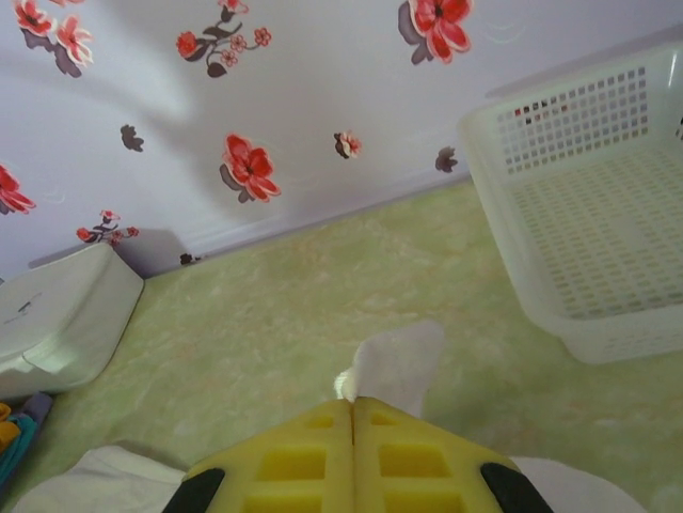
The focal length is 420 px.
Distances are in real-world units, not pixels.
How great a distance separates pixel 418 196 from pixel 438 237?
0.10m

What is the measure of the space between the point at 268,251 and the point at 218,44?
0.973 feet

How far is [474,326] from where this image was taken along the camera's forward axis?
41.9cm

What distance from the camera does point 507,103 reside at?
499mm

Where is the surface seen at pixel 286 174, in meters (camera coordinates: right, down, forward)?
(-0.089, -0.126, 0.636)

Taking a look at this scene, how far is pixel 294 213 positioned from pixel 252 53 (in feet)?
0.81

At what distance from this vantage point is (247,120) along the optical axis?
1.913 feet

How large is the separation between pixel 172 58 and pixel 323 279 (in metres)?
0.35

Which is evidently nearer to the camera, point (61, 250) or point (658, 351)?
point (658, 351)

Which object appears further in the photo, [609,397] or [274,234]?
[274,234]

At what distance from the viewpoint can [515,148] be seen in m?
0.52

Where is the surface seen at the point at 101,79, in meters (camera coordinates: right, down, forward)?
(-0.327, -0.239, 0.554)

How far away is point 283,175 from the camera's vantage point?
63.8 centimetres

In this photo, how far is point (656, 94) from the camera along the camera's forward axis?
47.4 cm

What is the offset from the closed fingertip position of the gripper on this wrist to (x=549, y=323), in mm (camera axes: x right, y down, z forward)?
(135, 8, 183)

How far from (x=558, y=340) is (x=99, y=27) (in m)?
0.63

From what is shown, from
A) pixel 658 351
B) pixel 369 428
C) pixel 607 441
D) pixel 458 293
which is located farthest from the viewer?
pixel 458 293

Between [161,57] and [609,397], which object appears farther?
[161,57]

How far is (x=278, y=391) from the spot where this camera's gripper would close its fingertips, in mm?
384

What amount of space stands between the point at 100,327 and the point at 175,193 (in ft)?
0.76

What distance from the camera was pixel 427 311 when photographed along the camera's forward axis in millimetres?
454

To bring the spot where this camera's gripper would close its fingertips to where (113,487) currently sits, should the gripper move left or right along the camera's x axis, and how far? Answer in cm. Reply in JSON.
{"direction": "left", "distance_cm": 23.5}

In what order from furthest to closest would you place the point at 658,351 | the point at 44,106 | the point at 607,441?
the point at 44,106 > the point at 658,351 > the point at 607,441

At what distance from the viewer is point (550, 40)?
49.9 centimetres

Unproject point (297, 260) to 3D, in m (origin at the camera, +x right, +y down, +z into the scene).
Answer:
(-0.069, 0.004, 0.612)

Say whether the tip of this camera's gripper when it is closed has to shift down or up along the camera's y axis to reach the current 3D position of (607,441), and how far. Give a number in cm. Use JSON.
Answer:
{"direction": "down", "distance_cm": 10.0}

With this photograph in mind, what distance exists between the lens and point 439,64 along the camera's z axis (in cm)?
52.4
